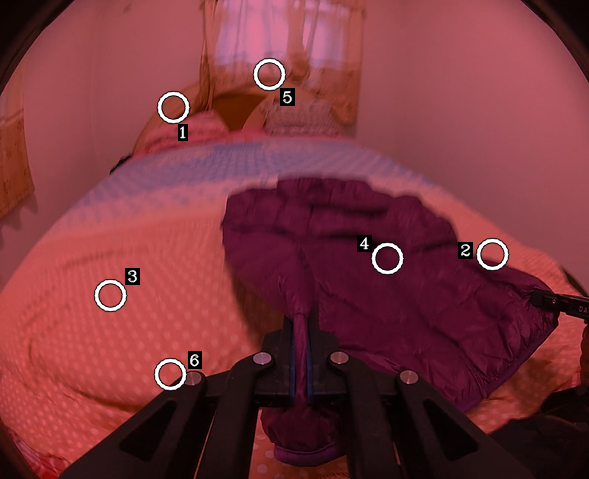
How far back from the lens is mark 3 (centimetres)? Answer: Around 26.3cm.
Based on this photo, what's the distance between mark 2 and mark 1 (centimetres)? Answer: Around 216.6cm.
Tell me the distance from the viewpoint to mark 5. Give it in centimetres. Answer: Around 139.6cm.
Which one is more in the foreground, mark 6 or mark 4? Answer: Mark 6.
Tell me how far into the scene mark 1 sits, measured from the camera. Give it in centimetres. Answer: Around 138.6cm.
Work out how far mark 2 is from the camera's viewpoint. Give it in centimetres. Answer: Around 38.8cm.
